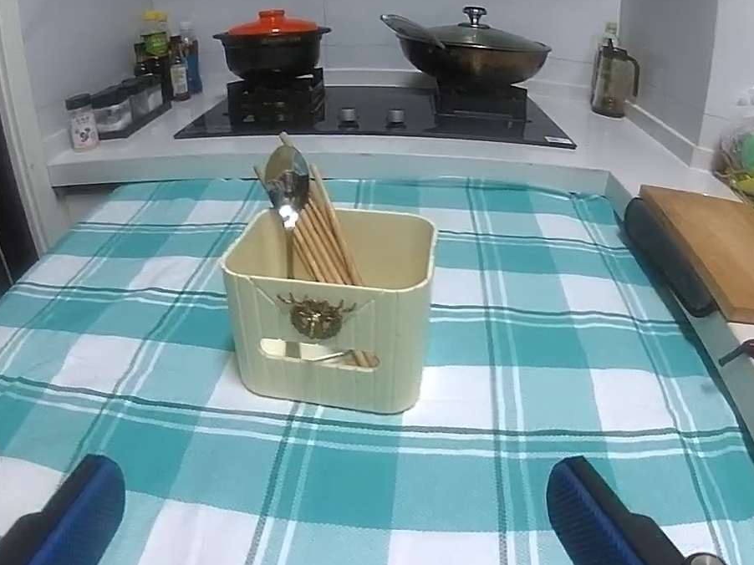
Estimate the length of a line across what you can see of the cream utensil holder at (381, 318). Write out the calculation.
True size ≈ 15.1 cm
Edges: (227, 297), (428, 316)
Size in the image = √((428 - 227)² + (316 - 297)²) = 202 px
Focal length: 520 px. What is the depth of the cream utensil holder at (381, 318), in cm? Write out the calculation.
Distance from the camera = focal length × true size / size in the image = 520 × 15.1 / 202 = 38.9 cm
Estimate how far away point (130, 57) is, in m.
1.102
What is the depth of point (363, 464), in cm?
37.6
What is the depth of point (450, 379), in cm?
44.6
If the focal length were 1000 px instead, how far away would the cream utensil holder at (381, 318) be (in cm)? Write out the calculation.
Distance from the camera = focal length × true size / size in the image = 1000 × 15.1 / 202 = 74.8 cm
